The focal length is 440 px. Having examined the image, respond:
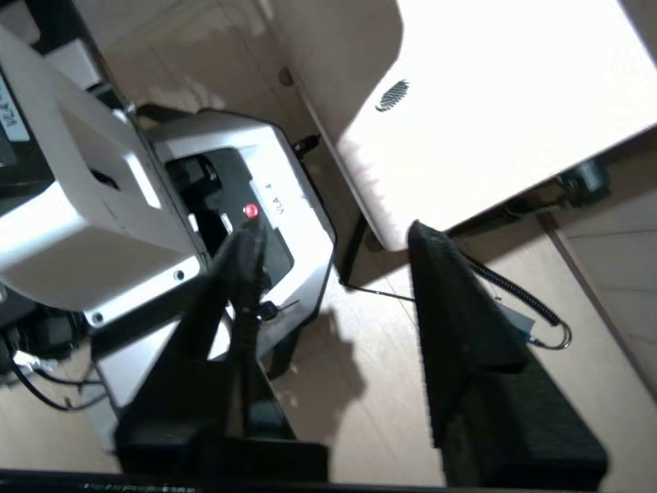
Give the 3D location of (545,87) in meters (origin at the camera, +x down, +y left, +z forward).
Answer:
(-0.110, -0.149, 0.314)

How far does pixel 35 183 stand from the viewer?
214 millimetres

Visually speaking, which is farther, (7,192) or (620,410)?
(620,410)

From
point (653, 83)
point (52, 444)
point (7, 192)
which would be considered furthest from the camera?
point (52, 444)

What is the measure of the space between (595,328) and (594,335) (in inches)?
0.72

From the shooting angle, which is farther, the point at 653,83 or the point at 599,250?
the point at 599,250

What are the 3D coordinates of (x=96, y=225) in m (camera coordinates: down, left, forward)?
(-0.012, 0.133, 0.245)

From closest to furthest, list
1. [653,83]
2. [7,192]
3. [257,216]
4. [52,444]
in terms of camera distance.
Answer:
[7,192] < [653,83] < [257,216] < [52,444]

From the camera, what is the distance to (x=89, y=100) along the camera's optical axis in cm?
35.6

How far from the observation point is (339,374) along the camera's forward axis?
104.9 centimetres

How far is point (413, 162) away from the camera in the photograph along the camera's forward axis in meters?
0.314

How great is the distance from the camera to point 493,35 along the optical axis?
0.315 meters

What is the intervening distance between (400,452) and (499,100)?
3.049 feet

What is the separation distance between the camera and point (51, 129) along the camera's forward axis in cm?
25.0

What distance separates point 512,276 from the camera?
1.110m

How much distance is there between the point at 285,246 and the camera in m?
0.818

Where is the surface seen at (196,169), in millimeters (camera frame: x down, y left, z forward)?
(-151, 256, 847)

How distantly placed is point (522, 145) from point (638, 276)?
71.2 cm

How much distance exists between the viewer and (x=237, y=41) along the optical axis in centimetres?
107.2

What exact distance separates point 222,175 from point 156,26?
54.9cm

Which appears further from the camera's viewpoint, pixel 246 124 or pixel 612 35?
pixel 246 124

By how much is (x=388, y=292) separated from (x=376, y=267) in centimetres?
6.6

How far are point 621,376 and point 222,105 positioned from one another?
1.175 m
